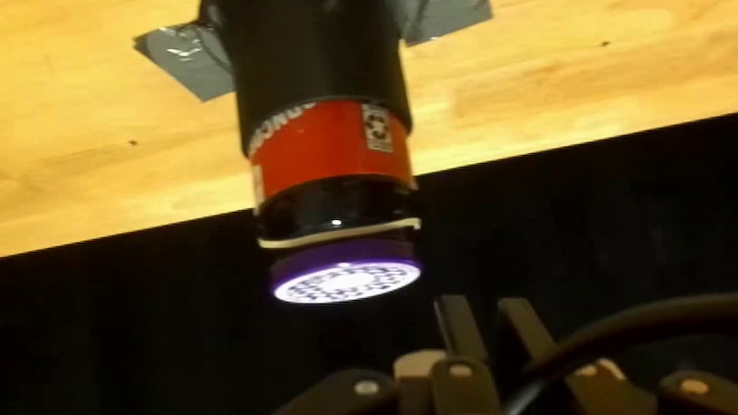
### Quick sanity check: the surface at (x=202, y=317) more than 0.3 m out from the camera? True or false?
true

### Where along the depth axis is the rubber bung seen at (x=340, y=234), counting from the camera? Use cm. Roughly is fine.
26 cm

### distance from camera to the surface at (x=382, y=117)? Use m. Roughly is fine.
0.28 m

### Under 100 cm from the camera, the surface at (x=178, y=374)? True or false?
true

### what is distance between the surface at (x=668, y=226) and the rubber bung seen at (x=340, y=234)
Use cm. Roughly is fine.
55 cm

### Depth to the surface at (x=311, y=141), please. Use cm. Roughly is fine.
27 cm

